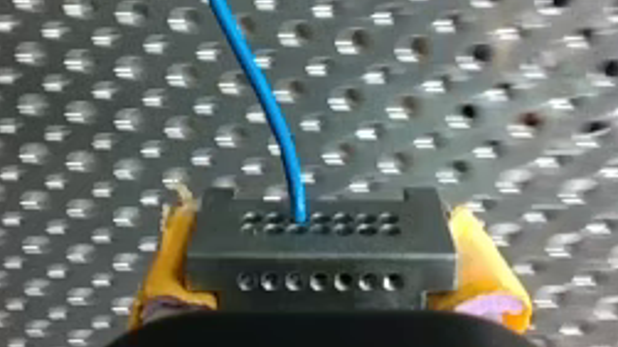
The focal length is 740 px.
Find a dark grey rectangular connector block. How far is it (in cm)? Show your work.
Location: (360, 259)
Edge pixels: (188, 249), (454, 249)
Size in the image = 454 - 188 = 266 px
Physical size: about 4.0 cm
Depth = focal length * physical size / size in the image = 740 * 4.0 / 266 = 11.1 cm
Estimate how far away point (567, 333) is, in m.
0.26
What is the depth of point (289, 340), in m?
0.08
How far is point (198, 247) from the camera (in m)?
0.11
